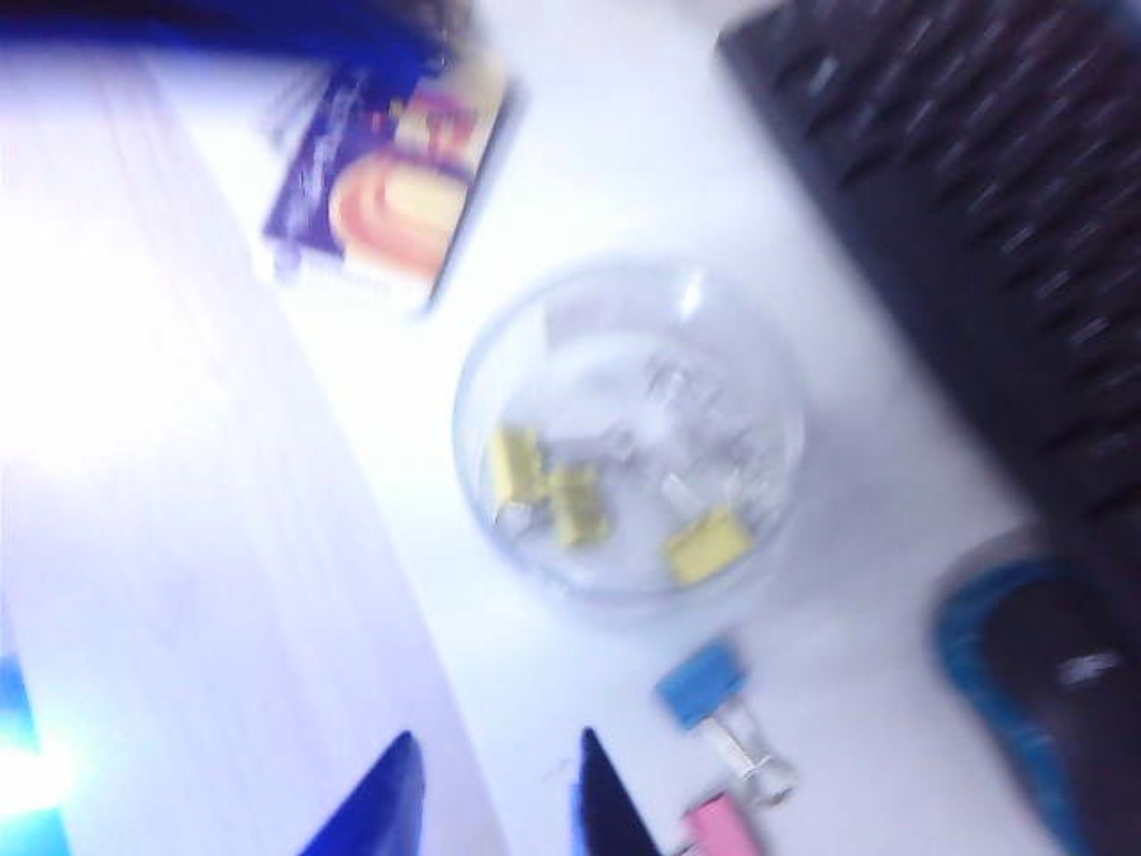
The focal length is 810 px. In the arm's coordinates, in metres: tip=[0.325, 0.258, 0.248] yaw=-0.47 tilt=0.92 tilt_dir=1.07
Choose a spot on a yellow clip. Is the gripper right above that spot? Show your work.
Yellow clip: at (715, 539)
Going straight down, the gripper lands at: (535, 739)
Gap right in the picture ≈ 0.058 m
Gap up in the picture ≈ 0.064 m
Picture right, in the arm's axes = (cos(yaw), sin(yaw)) = (cos(-0.47), sin(-0.47)) = (0.892, -0.453)
Picture up, in the arm's axes = (-sin(yaw), cos(yaw)) = (0.453, 0.892)
Move = gap right · picture right + gap up · picture up = 0.058 · (0.892, -0.453) + 0.064 · (0.453, 0.892) = (0.081, 0.031) m
New position = tip + move = (0.325, 0.258) + (0.081, 0.031) = (0.406, 0.289) m
Length of the move = √(0.081² + 0.031²) = 0.087 m
Lined up (within 0.02 m)? 0.087 ≥ 0.02, so no
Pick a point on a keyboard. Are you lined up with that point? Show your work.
Keyboard: at (960, 134)
Going straight down, the gripper lands at: (535, 739)
Gap right in the picture ≈ 0.144 m
Gap up in the picture ≈ 0.204 m
Picture right, in the arm's axes = (cos(yaw), sin(yaw)) = (cos(-0.47), sin(-0.47)) = (0.892, -0.453)
Picture up, in the arm's axes = (-sin(yaw), cos(yaw)) = (0.453, 0.892)
Move = gap right · picture right + gap up · picture up = 0.144 · (0.892, -0.453) + 0.204 · (0.453, 0.892) = (0.221, 0.117) m
New position = tip + move = (0.325, 0.258) + (0.221, 0.117) = (0.546, 0.375) m
Length of the move = √(0.221² + 0.117²) = 0.250 m
Lined up (within 0.02 m)? 0.250 ≥ 0.02, so no
